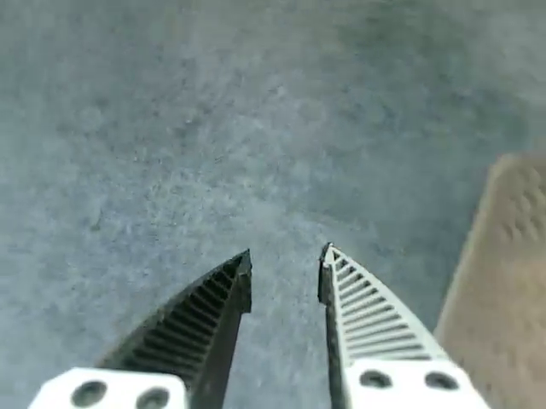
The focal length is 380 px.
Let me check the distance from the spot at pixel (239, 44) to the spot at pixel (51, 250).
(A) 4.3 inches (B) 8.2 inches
B
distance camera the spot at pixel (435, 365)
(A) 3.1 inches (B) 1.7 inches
A
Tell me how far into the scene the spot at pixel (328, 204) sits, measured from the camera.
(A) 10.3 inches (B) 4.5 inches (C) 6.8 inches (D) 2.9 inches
A
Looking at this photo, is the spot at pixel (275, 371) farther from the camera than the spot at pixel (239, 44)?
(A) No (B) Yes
A
